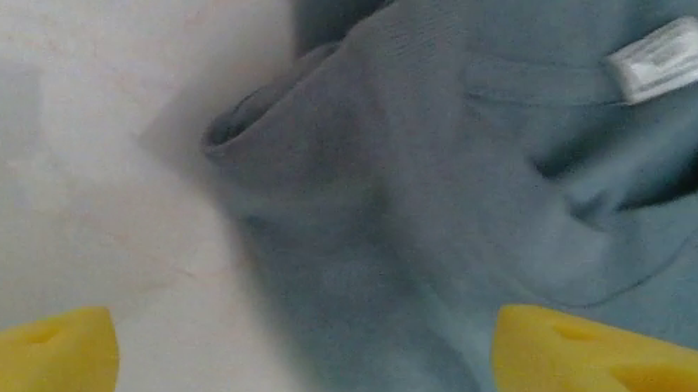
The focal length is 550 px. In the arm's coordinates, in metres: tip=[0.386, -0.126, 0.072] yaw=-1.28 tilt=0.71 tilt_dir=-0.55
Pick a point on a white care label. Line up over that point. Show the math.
White care label: pixel (674, 58)
Going straight down, the gripper lands at: (189, 269)
Gap right in the picture ≈ 0.123 m
Gap up in the picture ≈ 0.053 m
Picture right, in the arm's axes = (cos(yaw), sin(yaw)) = (cos(-1.28), sin(-1.28)) = (0.287, -0.958)
Picture up, in the arm's axes = (-sin(yaw), cos(yaw)) = (0.958, 0.287)
Move = gap right · picture right + gap up · picture up = 0.123 · (0.287, -0.958) + 0.053 · (0.958, 0.287) = (0.086, -0.103) m
New position = tip + move = (0.386, -0.126) + (0.086, -0.103) = (0.472, -0.229) m
Distance to move = √(0.086² + (-0.103)²) = 0.134 m
Already lined up (within 0.02 m)? 0.134 ≥ 0.02, so no
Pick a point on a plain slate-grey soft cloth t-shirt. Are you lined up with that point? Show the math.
Plain slate-grey soft cloth t-shirt: pixel (450, 163)
Going straight down, the gripper lands at: (189, 269)
Gap right in the picture ≈ 0.045 m
Gap up in the picture ≈ 0.026 m
Picture right, in the arm's axes = (cos(yaw), sin(yaw)) = (cos(-1.28), sin(-1.28)) = (0.287, -0.958)
Picture up, in the arm's axes = (-sin(yaw), cos(yaw)) = (0.958, 0.287)
Move = gap right · picture right + gap up · picture up = 0.045 · (0.287, -0.958) + 0.026 · (0.958, 0.287) = (0.038, -0.036) m
New position = tip + move = (0.386, -0.126) + (0.038, -0.036) = (0.424, -0.162) m
Distance to move = √(0.038² + (-0.036)²) = 0.052 m
Lined up (within 0.02 m)? 0.052 ≥ 0.02, so no
